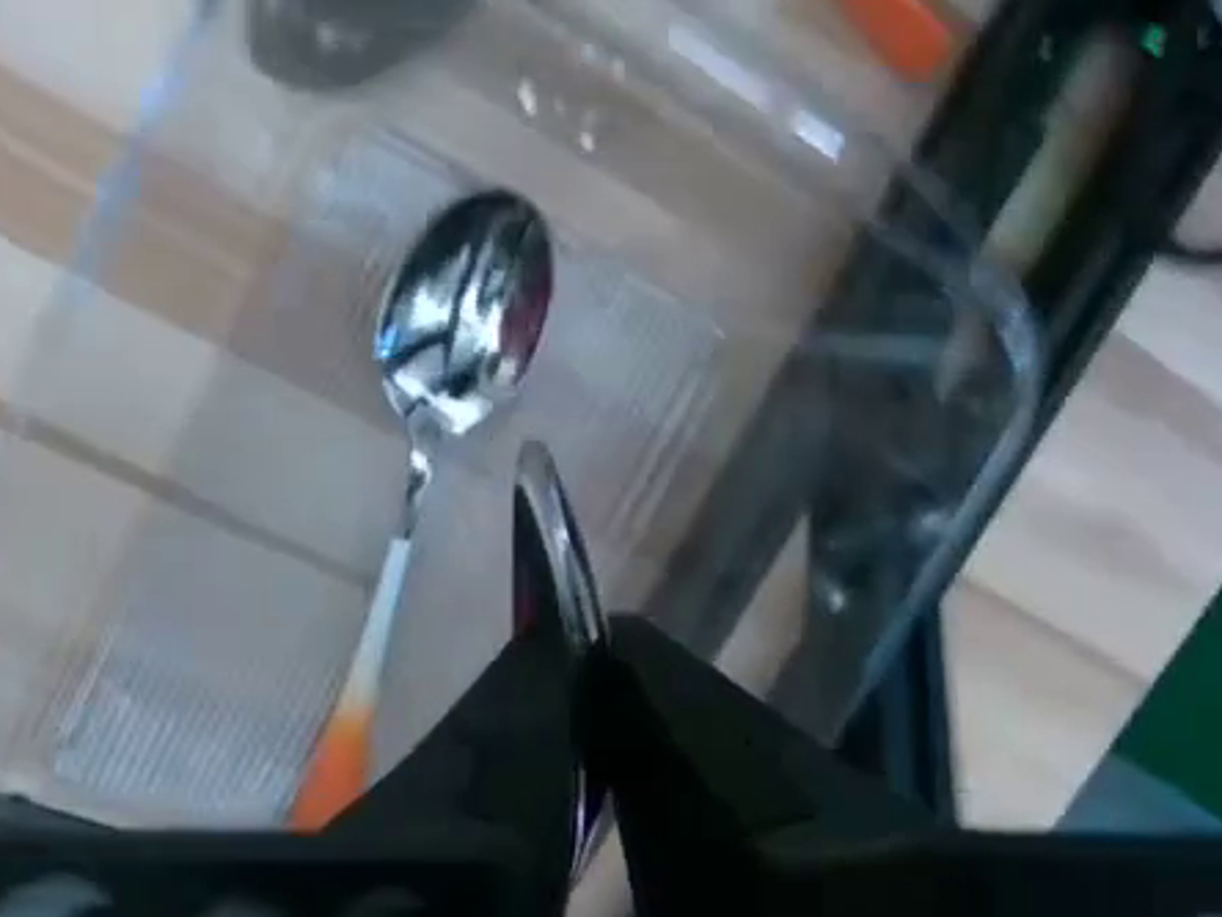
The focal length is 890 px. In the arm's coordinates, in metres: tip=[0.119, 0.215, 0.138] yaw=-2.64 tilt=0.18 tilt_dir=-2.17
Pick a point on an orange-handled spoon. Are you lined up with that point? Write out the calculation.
Orange-handled spoon: at (441, 386)
Spot straight below the gripper: (462, 433)
Gap right in the picture ≈ -0.005 m
Gap up in the picture ≈ 0.013 m
Picture right, in the arm's axes = (cos(yaw), sin(yaw)) = (cos(-2.64), sin(-2.64)) = (-0.877, -0.481)
Picture up, in the arm's axes = (-sin(yaw), cos(yaw)) = (0.481, -0.877)
Move = gap right * picture right + gap up * picture up = -0.005 * (-0.877, -0.481) + 0.013 * (0.481, -0.877) = (0.011, -0.009) m
New position = tip + move = (0.119, 0.215) + (0.011, -0.009) = (0.130, 0.206) m
Length of the move = sqrt(0.011^2 + (-0.009)^2) = 0.014 m
Lined up (within 0.02 m)? 0.014 < 0.02, so yes
